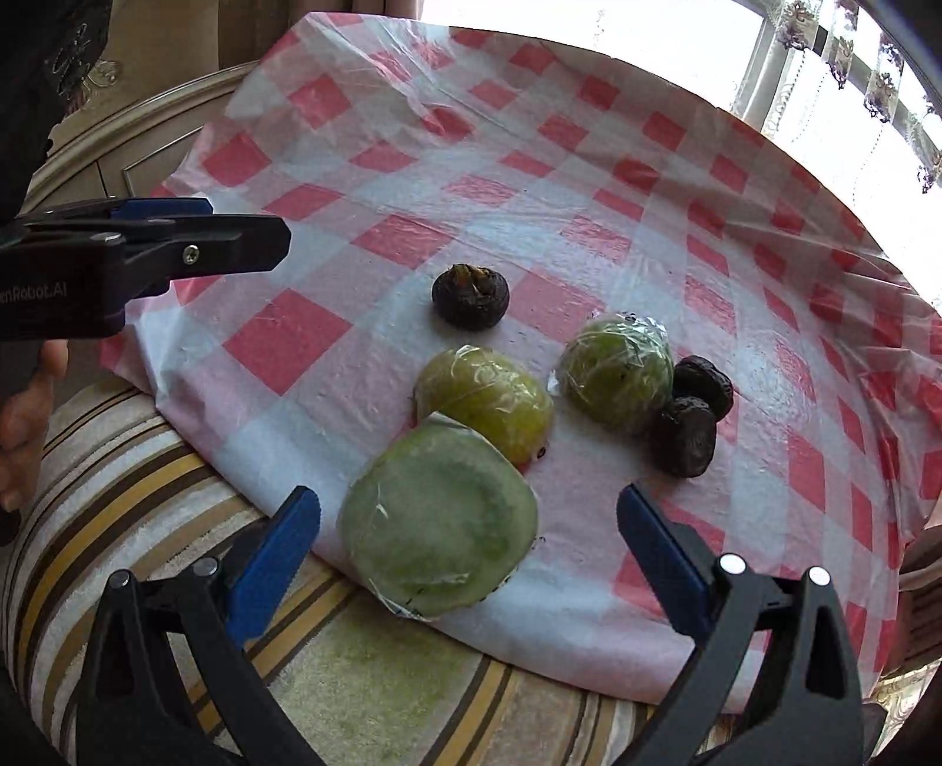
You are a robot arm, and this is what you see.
Input: To have a horizontal scan of the image reach the dark round fruit at (470, 295) only after the green wrapped fruit at (616, 372), should it begin at the right or left edge? Format: JSON
Output: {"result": "right"}
Input: If a box is put right beside the dark round fruit at (470, 295) on its left-hand side in the picture, is it horizontally closer to the green wrapped fruit at (616, 372) than the dark round fruit at (470, 295) is? Format: JSON
Output: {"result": "no"}
